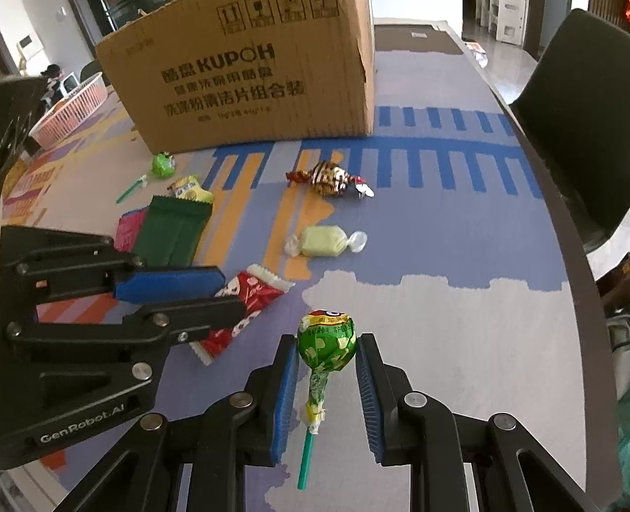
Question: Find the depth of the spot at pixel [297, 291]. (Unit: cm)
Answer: Roughly 17.1 cm.

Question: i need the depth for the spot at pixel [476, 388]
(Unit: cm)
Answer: Approximately 12.2 cm.

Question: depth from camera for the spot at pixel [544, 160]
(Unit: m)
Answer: About 0.501 m from the camera.

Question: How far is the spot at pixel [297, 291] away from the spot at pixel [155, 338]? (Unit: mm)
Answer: About 89 mm.

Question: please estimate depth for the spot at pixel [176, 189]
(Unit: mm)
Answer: It's about 224 mm away.

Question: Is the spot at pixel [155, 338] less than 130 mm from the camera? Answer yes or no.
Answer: yes

